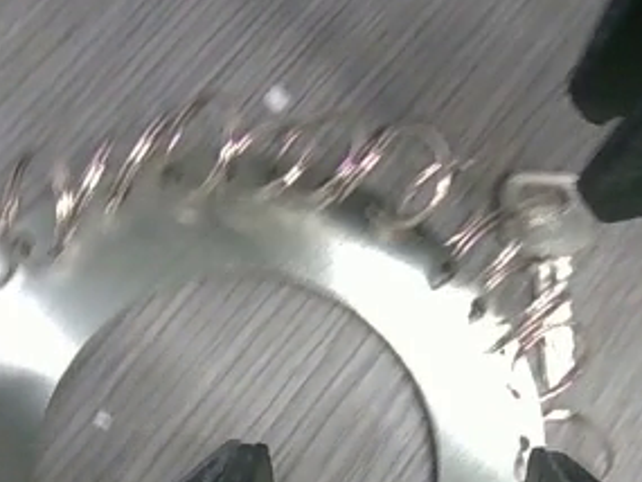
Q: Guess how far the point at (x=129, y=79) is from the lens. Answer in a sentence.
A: I'd estimate 7.9 in.
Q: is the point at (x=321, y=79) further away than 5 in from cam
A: yes
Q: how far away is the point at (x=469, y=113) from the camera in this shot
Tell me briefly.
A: About 8.6 in from the camera.
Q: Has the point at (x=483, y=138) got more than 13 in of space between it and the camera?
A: no
